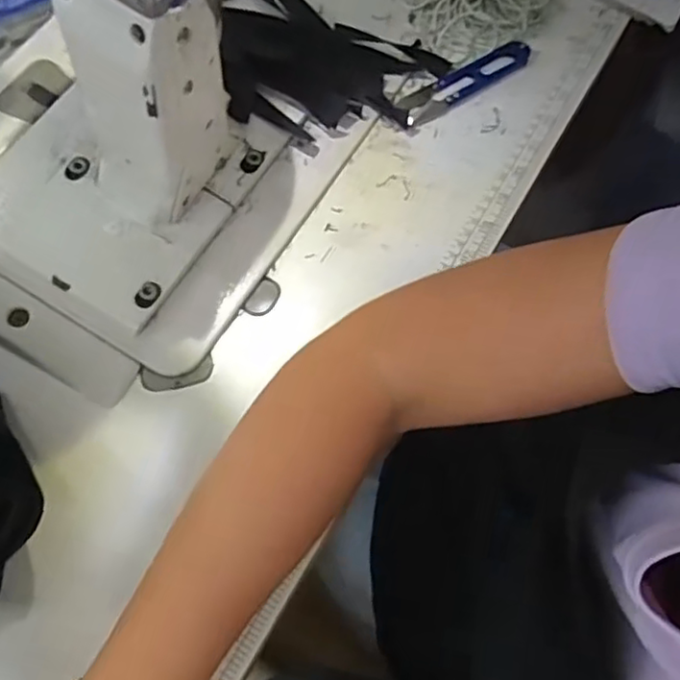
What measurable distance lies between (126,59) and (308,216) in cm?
16.6

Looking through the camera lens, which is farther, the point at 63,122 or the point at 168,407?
the point at 63,122

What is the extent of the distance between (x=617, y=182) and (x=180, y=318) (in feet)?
1.966

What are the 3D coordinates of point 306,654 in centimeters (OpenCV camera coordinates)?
(-2.7, 25.3, 52.9)

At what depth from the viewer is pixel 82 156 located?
0.413 m

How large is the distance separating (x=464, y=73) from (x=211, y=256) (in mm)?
226

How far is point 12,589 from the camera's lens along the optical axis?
347 millimetres

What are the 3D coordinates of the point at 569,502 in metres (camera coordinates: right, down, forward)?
(0.109, 0.077, 0.313)

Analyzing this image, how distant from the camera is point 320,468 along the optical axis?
0.994 feet

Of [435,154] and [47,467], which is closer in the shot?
[47,467]

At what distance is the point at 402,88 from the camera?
471 millimetres

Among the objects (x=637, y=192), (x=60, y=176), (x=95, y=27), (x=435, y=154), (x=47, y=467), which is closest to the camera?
(x=95, y=27)

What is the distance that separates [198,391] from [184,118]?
0.502 ft

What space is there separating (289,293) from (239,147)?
101 mm

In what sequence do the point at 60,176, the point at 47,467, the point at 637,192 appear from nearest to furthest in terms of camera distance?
1. the point at 47,467
2. the point at 60,176
3. the point at 637,192

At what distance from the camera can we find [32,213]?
40.3 cm

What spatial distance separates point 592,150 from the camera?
2.442 ft

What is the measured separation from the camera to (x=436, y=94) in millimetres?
468

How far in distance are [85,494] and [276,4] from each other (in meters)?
0.352

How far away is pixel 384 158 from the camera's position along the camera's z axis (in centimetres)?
44.9

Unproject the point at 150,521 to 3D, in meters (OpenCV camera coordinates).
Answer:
(-0.105, 0.101, 0.365)

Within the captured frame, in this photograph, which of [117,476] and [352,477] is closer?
[352,477]

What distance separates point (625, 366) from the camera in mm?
258
